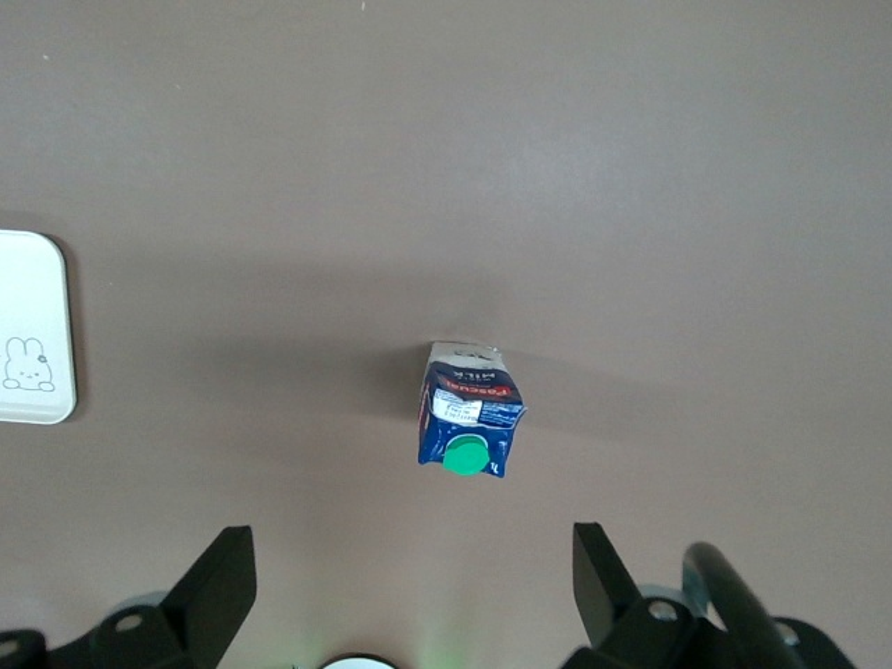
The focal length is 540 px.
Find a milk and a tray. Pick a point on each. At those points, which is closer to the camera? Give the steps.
Milk: at (471, 411), depth ≈ 40.0 cm
Tray: at (35, 335), depth ≈ 60.1 cm
Compare the depths: 40.0 < 60.1
Answer: milk
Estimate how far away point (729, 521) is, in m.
0.632
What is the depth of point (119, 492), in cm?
65.0
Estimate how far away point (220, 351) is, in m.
0.605
